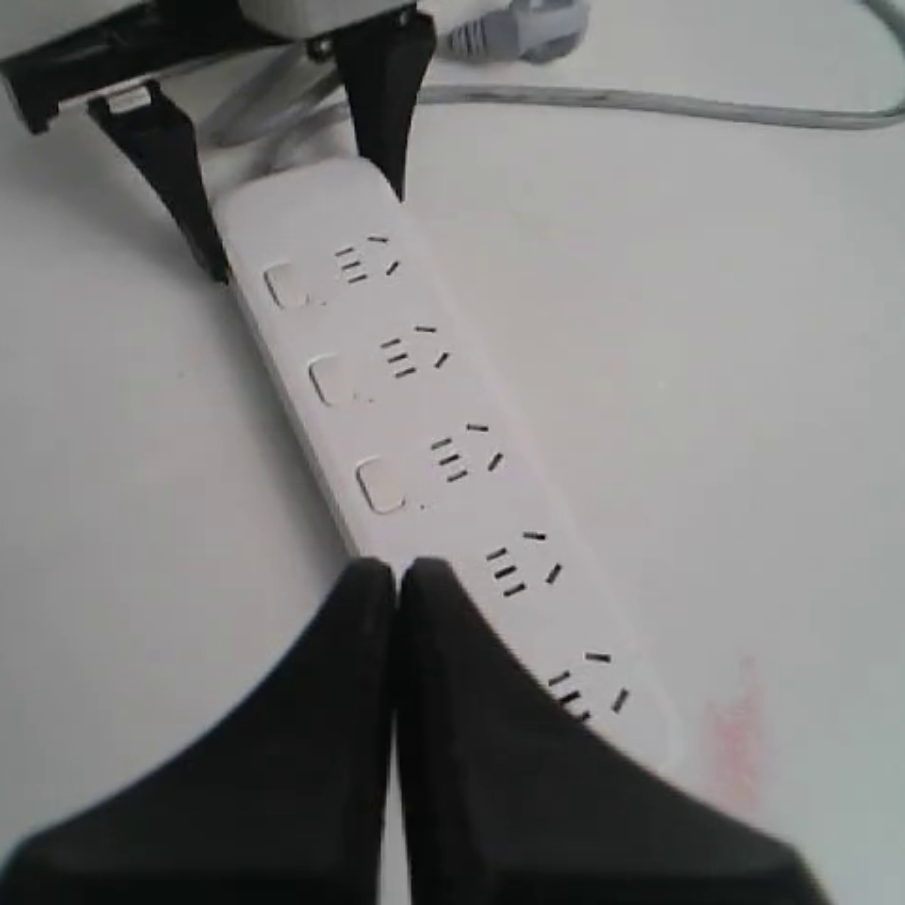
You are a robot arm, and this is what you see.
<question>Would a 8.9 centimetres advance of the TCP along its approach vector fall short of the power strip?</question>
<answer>yes</answer>
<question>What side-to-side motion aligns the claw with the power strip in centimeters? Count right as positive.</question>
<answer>1.0</answer>
